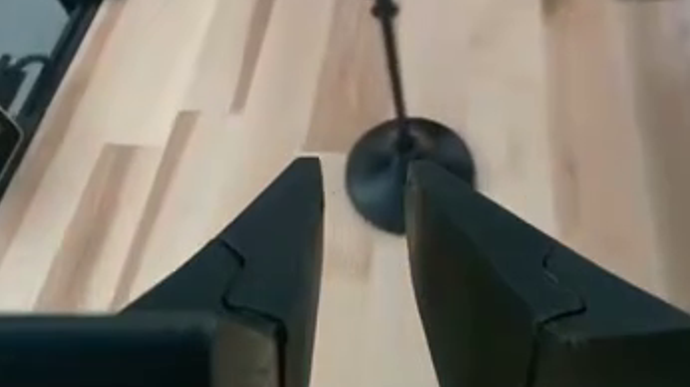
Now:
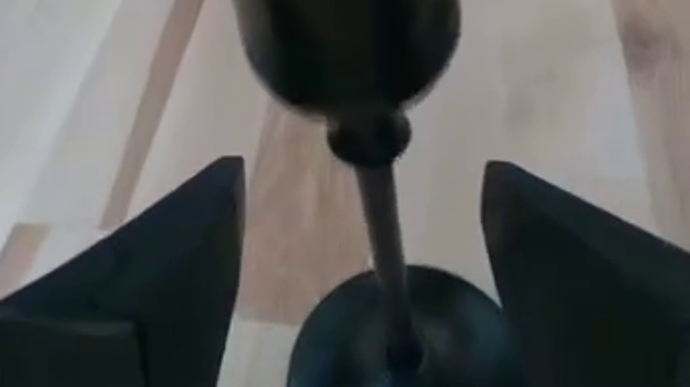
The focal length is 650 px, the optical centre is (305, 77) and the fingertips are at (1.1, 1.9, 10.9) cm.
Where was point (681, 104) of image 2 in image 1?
[567, 35]
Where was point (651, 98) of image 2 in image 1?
[552, 32]
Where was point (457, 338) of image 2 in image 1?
[434, 144]
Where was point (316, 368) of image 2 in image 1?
[360, 164]
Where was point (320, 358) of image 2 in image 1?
[362, 159]
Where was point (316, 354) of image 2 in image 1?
[360, 158]
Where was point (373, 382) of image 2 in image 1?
[391, 160]
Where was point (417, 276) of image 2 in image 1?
[415, 119]
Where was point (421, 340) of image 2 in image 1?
[414, 138]
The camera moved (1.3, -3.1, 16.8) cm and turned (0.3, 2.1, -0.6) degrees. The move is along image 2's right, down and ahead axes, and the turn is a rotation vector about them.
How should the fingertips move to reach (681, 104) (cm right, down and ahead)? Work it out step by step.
In image 1: (567, 35)
Lens distortion: small
With the camera's turn undone = (567, 35) rotated by (-0.3, -2.1, 0.6) degrees = (540, 42)
Parallax in x = 540 - 681 = -141 px
Pixels from centre = 540 - 305 = 235 px
Depth = (focal length · move right - pixels from centre · move ahead) / parallax = (650 · 1.3 - 235 · 16.8) / (-141) = (845 - 3948) / (-141) = -3103 / (-141) = 22.0 cm
Right of the camera = (x - centre x) · depth / focal length = (681 - 305) · 22.0 / 650 = 12.7 cm
Down from the camera = (y - centre y) · depth / focal length = (104 - 77) · 22.0 / 650 = 0.9 cm
Offset = (right, down, depth) - fingertips = (12.7, 0.9, 22.0) - (1.1, 1.9, 10.9) = (11.6, -1.0, 11.1) cm
Between the fingers? no
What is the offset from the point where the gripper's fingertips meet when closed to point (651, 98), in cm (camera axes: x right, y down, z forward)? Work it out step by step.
In image 1: (552, 32)
Lens distortion: small
With the camera's turn undone = (552, 32) rotated by (-0.3, -2.1, 0.6) degrees = (525, 38)
Parallax in x = 525 - 651 = -126 px
Pixels from centre = 525 - 305 = 220 px
Depth = (focal length · move right - pixels from centre · move ahead) / parallax = (650 · 1.3 - 220 · 16.8) / (-126) = (845 - 3696) / (-126) = -2851 / (-126) = 22.6 cm
Right of the camera = (x - centre x) · depth / focal length = (651 - 305) · 22.6 / 650 = 12.0 cm
Down from the camera = (y - centre y) · depth / focal length = (98 - 77) · 22.6 / 650 = 0.7 cm
Offset = (right, down, depth) - fingertips = (12.0, 0.7, 22.6) - (1.1, 1.9, 10.9) = (10.9, -1.2, 11.7) cm
Between the fingers? no
